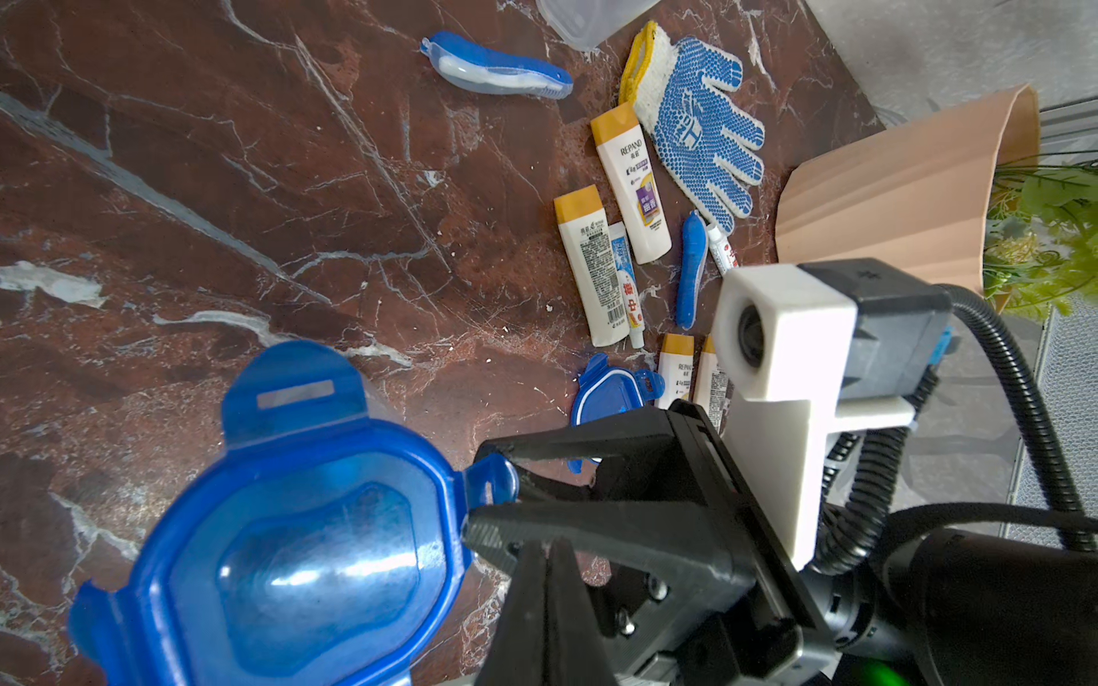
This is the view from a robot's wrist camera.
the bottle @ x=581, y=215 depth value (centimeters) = 29.2
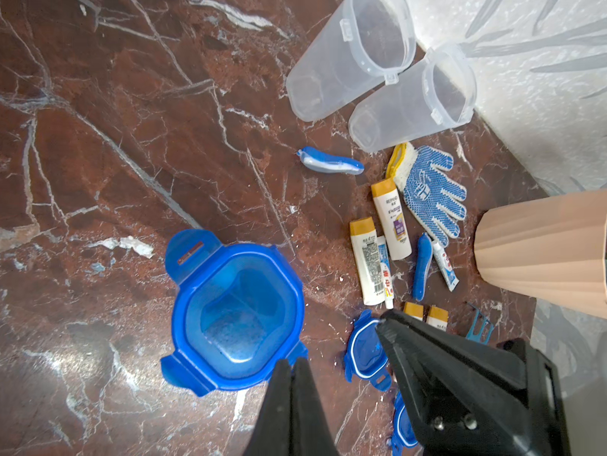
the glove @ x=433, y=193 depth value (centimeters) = 46.5
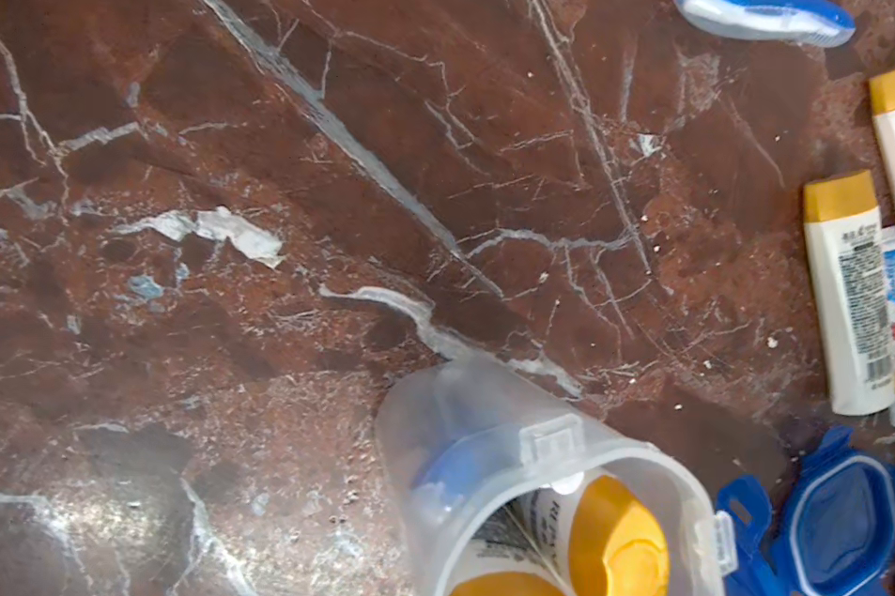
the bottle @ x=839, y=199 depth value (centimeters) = 32.1
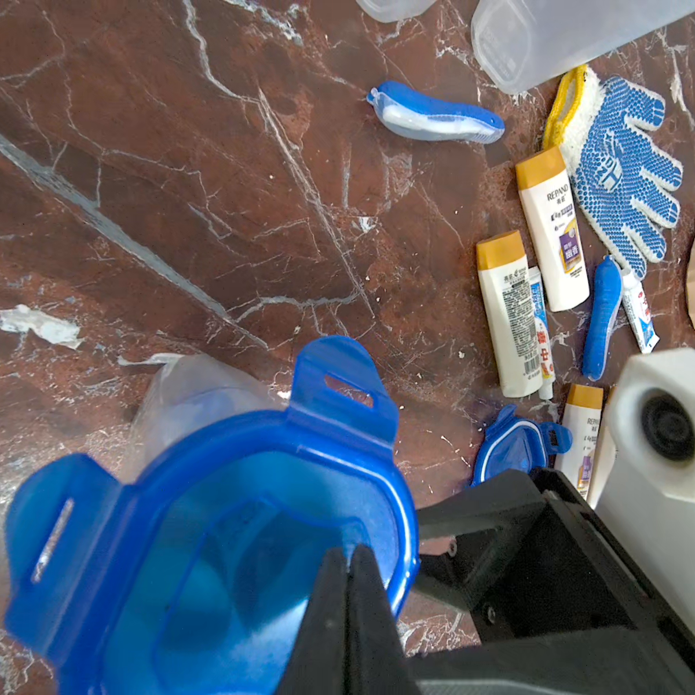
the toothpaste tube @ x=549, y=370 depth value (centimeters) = 33.2
